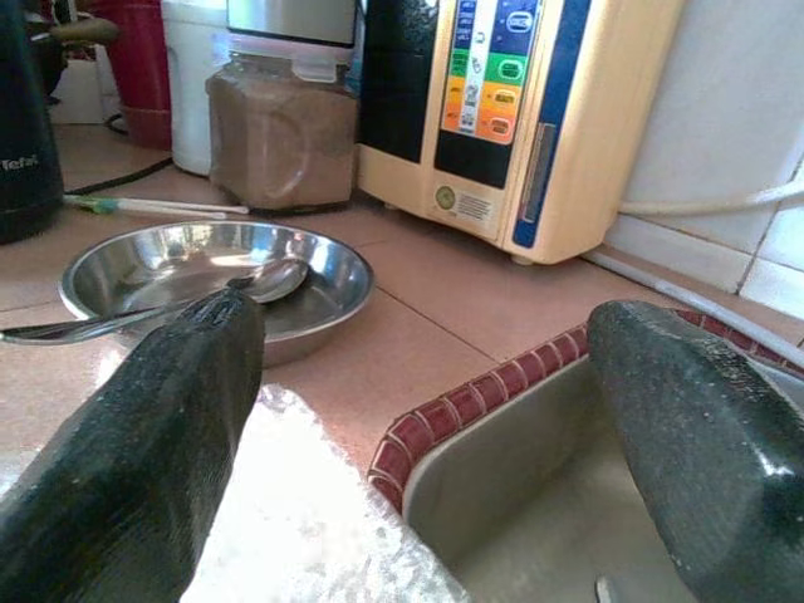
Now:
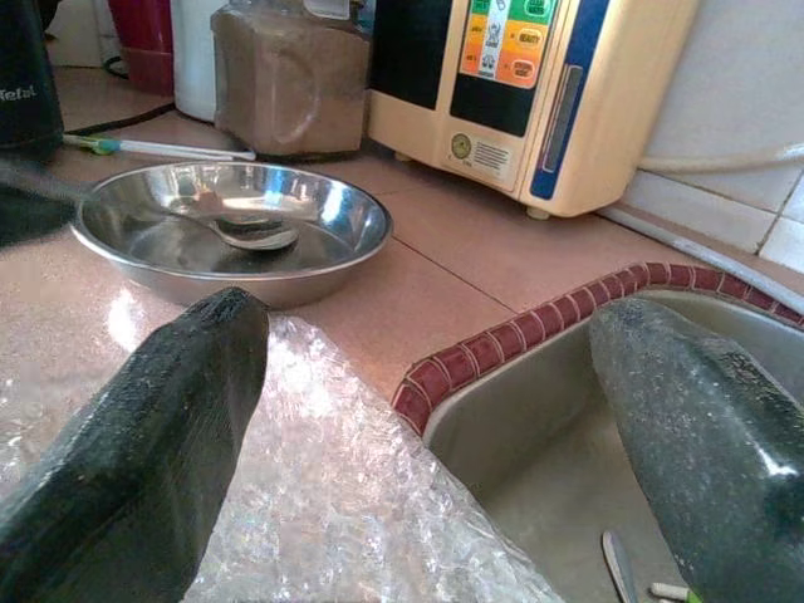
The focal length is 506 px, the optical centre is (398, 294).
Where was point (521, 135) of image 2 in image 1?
[502, 187]
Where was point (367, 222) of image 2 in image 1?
[351, 278]
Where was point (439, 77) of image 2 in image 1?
[422, 133]
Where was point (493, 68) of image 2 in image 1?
[472, 125]
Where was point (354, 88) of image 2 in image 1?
[343, 144]
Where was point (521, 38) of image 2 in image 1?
[497, 98]
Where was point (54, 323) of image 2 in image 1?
[47, 388]
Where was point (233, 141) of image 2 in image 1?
[227, 196]
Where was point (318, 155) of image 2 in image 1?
[309, 207]
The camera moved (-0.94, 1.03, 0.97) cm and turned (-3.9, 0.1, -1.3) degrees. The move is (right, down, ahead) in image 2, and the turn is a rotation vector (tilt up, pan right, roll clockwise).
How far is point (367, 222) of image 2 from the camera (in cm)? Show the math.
In image 1: (351, 278)
Lens distortion: small
With the camera's turn undone = (351, 278) rotated by (3.9, -0.1, 1.3) degrees = (351, 242)
Shift in y = 242 - 222 = 20 px
Pixels from centre = 242 - 294 = -52 px
Depth = (focal length * move down - pixels from centre * move ahead) / shift = (506 * 1.03 - (-52) * 0.97) / 20 = (521.18 - (-50.44)) / 20 = 571.62 / 20 = 28.6 cm
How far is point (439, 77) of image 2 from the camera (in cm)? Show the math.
In image 1: (422, 133)
Lens distortion: small
With the camera's turn undone = (422, 133) rotated by (3.9, -0.1, 1.3) degrees = (426, 95)
Shift in y = 95 - 77 = 18 px
Pixels from centre = 95 - 294 = -199 px
Depth = (focal length * move down - pixels from centre * move ahead) / shift = (506 * 1.03 - (-199) * 0.97) / 18 = (521.18 - (-193.03)) / 18 = 714.21 / 18 = 39.7 cm
